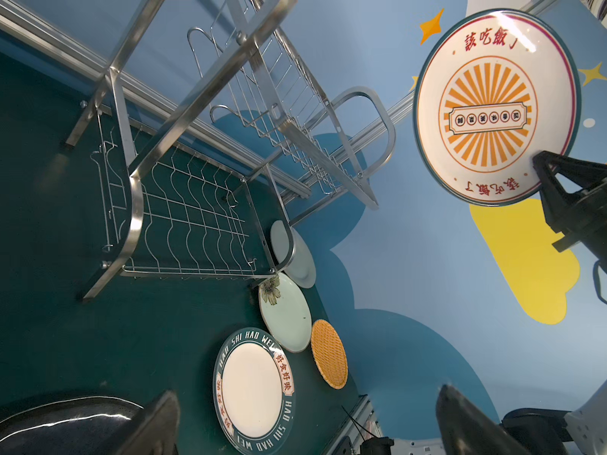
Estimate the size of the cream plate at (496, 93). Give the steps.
Real span ≈ 17.8 cm
Edges: (431, 52), (548, 150)
Span in the image = sqrt((548 - 431)^2 + (150 - 52)^2) = 153 px
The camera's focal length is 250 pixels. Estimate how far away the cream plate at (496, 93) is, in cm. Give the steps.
Distance from the camera = focal length * real span / span in the image = 250 * 17.8 / 153 = 29.1 cm
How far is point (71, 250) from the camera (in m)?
0.32
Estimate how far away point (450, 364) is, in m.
0.71
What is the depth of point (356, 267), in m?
0.86
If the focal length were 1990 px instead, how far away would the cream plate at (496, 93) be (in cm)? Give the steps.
Distance from the camera = focal length * real span / span in the image = 1990 * 17.8 / 153 = 231.5 cm
